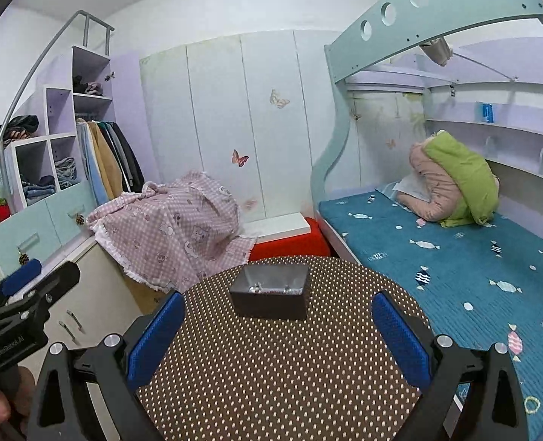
Now find how far the spot at pixel 417,217 is from the box near 269,290. In mm, please.
1288
The spot at pixel 357,179 to the spot at pixel 303,303, how far (mm)?
1579
How far off is the box near 269,290 from whoever took this picture (mm)?
402
Which object has the greater depth, the spot at pixel 417,217 or the spot at pixel 184,382?
spot at pixel 417,217
camera to the spot at pixel 109,226 distance pls
In mm, please.
954
Which one is less deep in the scene, the spot at pixel 357,179 or the spot at pixel 205,354?
spot at pixel 205,354
Find the difference in distance from the camera, the spot at pixel 407,64 versus the spot at pixel 303,303. In mm, please.
1015
